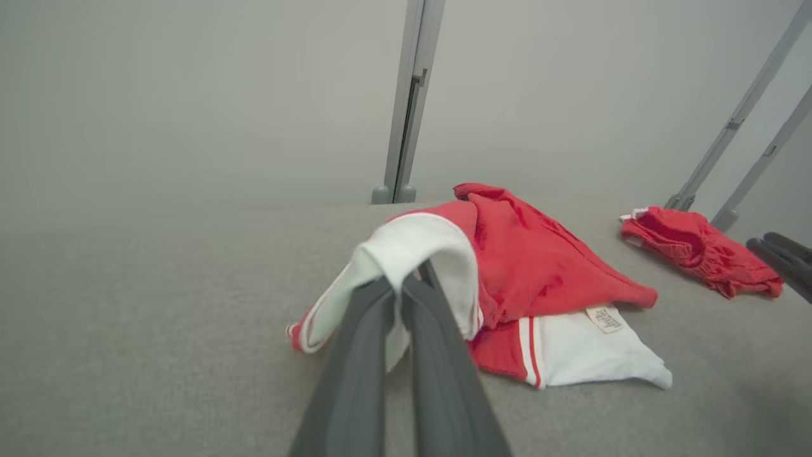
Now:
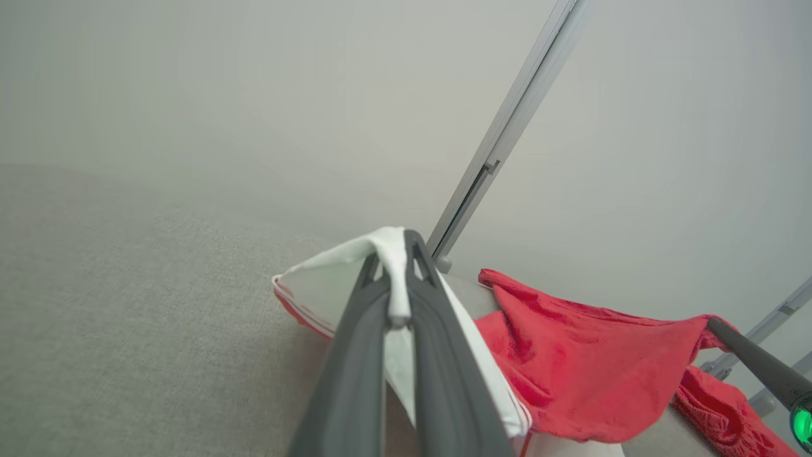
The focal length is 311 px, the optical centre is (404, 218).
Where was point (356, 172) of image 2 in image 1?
[284, 131]
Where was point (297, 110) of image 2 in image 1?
[191, 85]
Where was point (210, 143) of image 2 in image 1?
[116, 156]
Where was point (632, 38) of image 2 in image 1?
out of view
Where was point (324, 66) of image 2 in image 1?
[196, 25]
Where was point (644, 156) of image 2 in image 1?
[570, 14]
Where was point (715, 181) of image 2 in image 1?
[645, 18]
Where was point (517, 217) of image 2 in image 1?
[464, 121]
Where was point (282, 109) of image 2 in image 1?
[174, 91]
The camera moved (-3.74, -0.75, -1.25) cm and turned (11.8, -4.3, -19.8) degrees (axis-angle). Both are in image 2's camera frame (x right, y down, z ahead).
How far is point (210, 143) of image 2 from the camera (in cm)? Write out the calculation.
In image 1: (116, 156)
Lens distortion: too large to triangulate
Depth ≈ 61.6 cm
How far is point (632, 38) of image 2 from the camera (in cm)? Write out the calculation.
In image 1: out of view, so can't triangulate
Depth ≈ 57.5 cm
